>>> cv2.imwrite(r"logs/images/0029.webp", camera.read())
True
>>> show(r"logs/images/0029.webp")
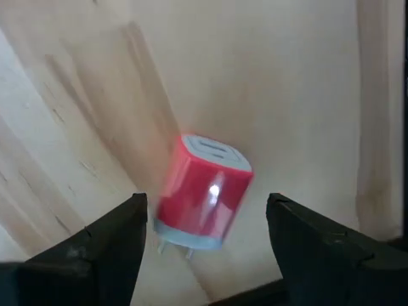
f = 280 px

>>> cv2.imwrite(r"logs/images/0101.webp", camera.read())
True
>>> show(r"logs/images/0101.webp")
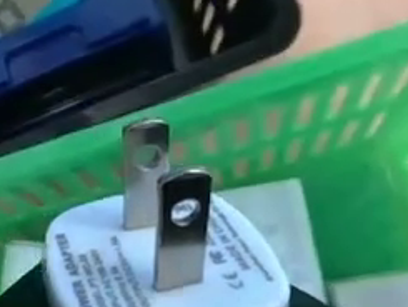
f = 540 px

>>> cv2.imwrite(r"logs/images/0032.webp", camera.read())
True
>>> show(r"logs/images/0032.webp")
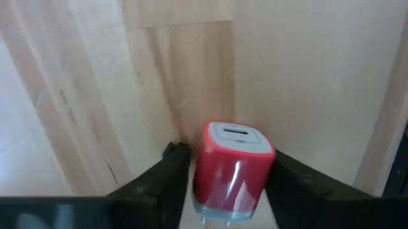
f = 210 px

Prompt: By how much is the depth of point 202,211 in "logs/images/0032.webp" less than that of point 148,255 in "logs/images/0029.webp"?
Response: 5.2 centimetres.

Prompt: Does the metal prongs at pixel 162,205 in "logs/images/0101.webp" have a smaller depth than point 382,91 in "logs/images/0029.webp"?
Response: Yep.

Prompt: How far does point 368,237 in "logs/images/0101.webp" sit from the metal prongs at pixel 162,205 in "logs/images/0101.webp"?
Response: Around 10.4 centimetres.

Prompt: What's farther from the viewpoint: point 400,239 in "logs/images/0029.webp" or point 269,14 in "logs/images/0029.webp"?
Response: Point 400,239 in "logs/images/0029.webp".

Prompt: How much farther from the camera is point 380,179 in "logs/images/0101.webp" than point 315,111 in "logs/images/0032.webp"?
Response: 5.1 centimetres.

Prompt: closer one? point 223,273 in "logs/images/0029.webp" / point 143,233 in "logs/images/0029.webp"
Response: Point 143,233 in "logs/images/0029.webp".

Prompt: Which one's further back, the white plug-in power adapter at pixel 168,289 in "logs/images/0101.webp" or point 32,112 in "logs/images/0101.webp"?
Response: Point 32,112 in "logs/images/0101.webp".

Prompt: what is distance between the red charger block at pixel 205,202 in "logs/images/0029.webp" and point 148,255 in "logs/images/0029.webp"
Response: Around 6.3 centimetres.

